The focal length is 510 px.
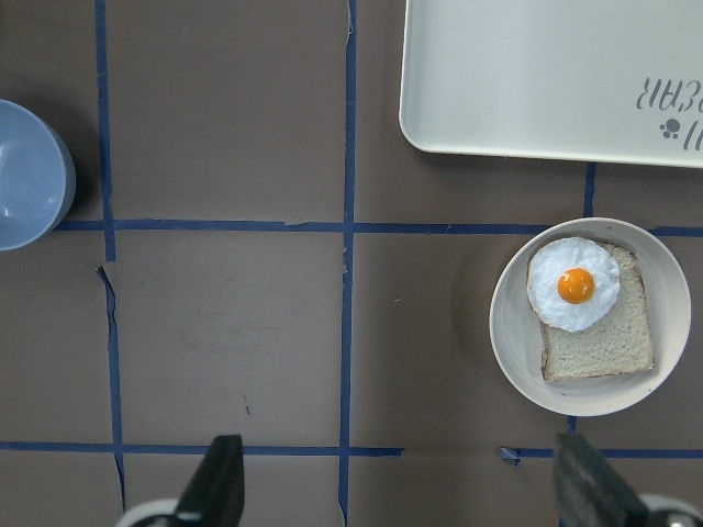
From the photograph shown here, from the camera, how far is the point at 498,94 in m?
0.50

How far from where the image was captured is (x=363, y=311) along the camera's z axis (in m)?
0.53

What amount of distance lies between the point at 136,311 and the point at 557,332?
428 mm

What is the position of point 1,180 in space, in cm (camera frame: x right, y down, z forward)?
(-34.6, -8.3, 49.8)

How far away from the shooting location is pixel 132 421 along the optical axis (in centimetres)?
53.8

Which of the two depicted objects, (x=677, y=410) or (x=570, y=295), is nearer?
(x=570, y=295)

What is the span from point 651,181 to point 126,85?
0.53 metres

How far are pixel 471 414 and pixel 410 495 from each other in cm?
11.2

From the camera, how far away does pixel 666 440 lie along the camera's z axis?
1.794ft

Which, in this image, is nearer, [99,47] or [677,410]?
[99,47]

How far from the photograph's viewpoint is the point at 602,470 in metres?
0.12

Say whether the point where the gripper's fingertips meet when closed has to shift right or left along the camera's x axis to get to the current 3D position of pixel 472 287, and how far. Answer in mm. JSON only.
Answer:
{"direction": "right", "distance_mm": 109}

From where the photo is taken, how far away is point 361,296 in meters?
0.52

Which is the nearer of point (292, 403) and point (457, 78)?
point (457, 78)

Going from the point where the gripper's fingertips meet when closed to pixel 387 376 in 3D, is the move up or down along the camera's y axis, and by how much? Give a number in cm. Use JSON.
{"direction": "down", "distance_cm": 5.8}

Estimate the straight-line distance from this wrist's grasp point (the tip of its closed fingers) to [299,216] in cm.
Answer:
37.4

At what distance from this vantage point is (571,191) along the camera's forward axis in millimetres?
512

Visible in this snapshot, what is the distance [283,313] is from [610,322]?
0.33 m

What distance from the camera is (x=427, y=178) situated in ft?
1.67

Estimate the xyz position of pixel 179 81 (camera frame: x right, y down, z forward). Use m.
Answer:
(-0.170, -0.179, 0.496)

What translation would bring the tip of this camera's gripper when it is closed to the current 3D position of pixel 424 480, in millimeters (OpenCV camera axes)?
(63, 174, 388)

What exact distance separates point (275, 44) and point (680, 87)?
0.40 metres

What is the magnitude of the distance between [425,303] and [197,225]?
0.24 meters

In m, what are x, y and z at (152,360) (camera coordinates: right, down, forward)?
(-0.211, 0.099, 0.530)

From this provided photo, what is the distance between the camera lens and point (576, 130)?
0.50 metres
